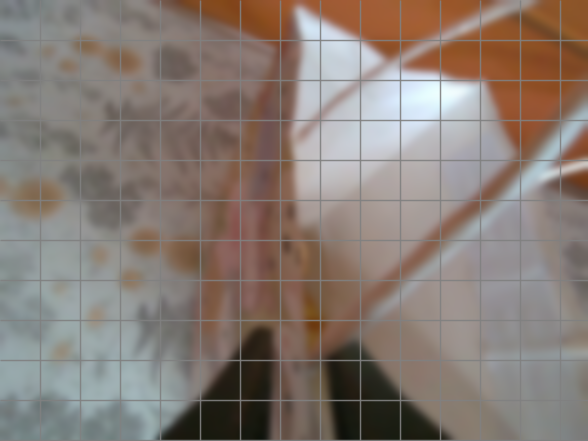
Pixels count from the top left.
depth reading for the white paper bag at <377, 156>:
24.4cm
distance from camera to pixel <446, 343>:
20.3cm
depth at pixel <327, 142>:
22.1cm
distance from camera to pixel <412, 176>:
23.6cm
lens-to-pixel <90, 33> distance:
42.1cm
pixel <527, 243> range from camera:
17.6cm
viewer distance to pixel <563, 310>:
15.8cm
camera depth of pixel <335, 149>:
22.9cm
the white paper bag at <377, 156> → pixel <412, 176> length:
2.7cm
